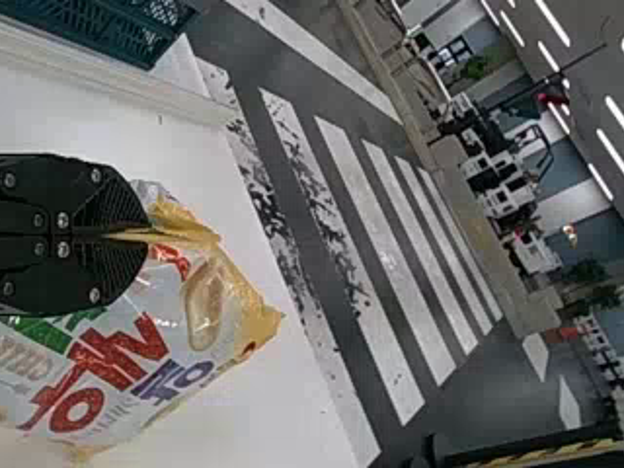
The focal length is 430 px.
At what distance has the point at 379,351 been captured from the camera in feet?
8.16

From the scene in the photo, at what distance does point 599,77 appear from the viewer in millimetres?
7050

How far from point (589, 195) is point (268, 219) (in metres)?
13.64

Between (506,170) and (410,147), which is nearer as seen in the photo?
(410,147)

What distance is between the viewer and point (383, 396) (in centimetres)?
227.8

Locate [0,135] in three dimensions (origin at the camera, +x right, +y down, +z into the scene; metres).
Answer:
(-0.290, -0.092, 0.371)

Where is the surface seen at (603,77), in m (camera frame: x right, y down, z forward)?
(4.474, -2.425, 6.834)

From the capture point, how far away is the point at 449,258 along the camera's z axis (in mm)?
4895

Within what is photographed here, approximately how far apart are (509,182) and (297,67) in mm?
6804

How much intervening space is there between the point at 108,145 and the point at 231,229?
193 millimetres

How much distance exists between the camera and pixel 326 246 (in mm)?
2566

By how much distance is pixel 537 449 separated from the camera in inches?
88.10

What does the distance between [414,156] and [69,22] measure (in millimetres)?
5929

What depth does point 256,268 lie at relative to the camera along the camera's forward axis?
592 millimetres

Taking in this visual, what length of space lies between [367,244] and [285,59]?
5.673ft

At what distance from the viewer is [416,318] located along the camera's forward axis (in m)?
3.20

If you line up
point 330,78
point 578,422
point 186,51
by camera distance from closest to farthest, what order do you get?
point 186,51 < point 330,78 < point 578,422

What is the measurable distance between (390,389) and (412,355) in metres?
0.50

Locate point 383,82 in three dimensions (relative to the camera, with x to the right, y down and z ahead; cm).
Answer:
(110.5, -238.2, 675.1)

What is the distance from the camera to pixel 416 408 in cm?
254.1

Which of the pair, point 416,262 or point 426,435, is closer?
point 426,435

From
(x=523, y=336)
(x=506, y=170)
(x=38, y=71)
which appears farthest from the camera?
(x=506, y=170)

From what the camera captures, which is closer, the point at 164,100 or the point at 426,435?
the point at 164,100
